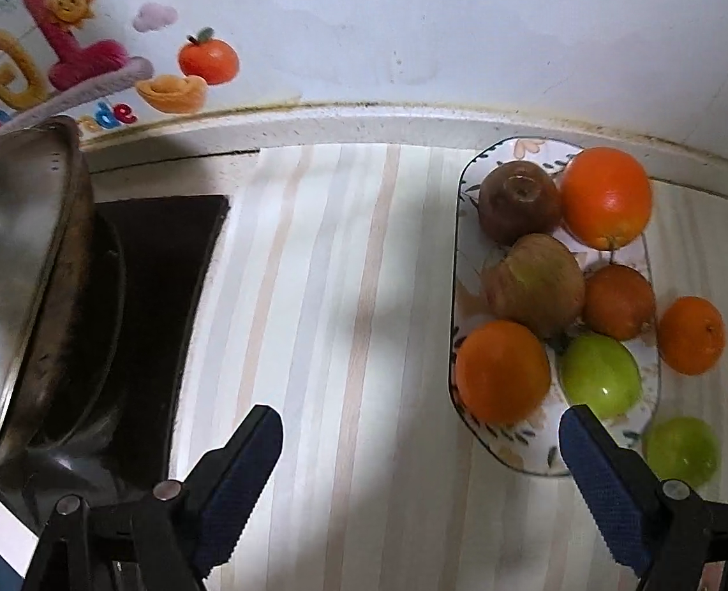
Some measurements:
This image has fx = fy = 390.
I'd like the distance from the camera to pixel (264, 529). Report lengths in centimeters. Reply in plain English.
Pixel (264, 529) lies at roughly 25.1 centimetres from the camera.
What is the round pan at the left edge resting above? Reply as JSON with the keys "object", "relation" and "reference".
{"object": "round pan", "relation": "on", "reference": "dark cooktop"}
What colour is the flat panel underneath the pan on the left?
Black
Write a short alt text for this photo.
A gripper reaches over a striped surface with a plate of assorted fruit on the right and a pan on the left.
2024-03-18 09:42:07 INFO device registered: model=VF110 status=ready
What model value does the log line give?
The log line gives the model as VF110.
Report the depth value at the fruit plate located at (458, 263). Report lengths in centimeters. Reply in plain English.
The camera is separated from the fruit plate located at (458, 263) by 27.4 centimetres.
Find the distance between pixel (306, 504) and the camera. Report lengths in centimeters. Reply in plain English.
The z-distance from the camera to pixel (306, 504) is 25.4 centimetres.
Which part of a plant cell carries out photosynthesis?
The chloroplast
